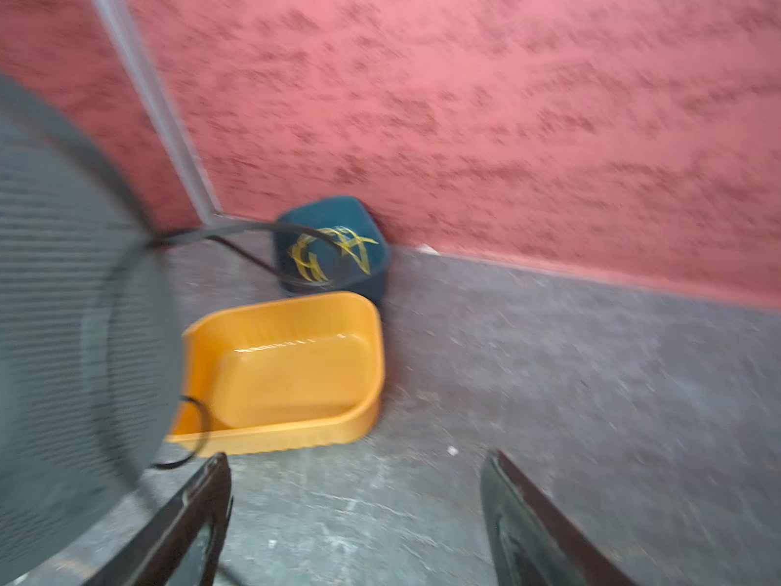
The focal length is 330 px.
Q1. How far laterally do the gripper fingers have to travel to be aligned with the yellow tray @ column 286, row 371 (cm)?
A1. left by 7.8 cm

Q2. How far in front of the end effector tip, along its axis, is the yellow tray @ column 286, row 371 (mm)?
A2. 269 mm

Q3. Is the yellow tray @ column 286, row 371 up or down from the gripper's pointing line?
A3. down

